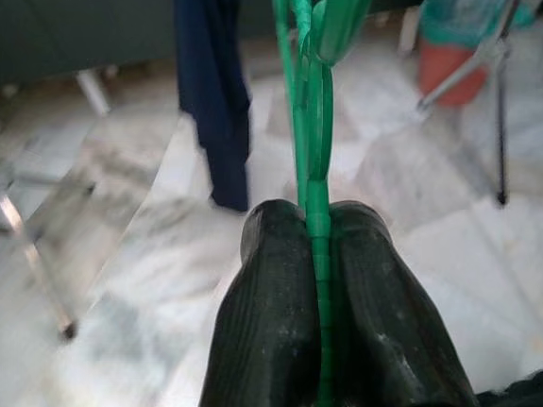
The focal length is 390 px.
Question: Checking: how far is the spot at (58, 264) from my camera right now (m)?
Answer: 0.981 m

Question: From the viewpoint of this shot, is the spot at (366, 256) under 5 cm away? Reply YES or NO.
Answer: NO

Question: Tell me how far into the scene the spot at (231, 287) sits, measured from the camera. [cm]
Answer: 6.7 cm

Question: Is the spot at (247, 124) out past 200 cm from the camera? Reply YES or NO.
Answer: NO

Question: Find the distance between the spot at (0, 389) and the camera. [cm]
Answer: 83.0 cm

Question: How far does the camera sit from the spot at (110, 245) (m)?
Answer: 1.000 m

